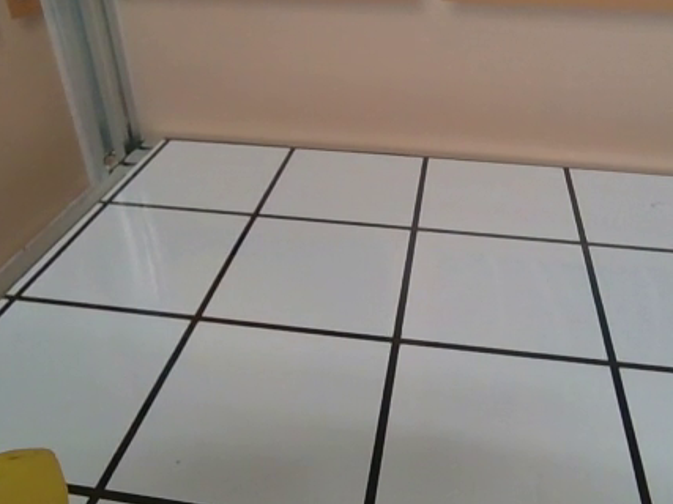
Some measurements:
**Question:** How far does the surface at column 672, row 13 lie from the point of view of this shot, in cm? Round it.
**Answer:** 41

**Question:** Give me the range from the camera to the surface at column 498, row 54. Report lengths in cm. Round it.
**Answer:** 44

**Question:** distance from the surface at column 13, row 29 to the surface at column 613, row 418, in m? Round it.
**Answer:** 0.42

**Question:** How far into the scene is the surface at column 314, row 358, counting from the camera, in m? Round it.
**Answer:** 0.29

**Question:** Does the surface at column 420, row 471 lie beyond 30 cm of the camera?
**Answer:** No.

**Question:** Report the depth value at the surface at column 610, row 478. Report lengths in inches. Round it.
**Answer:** 9

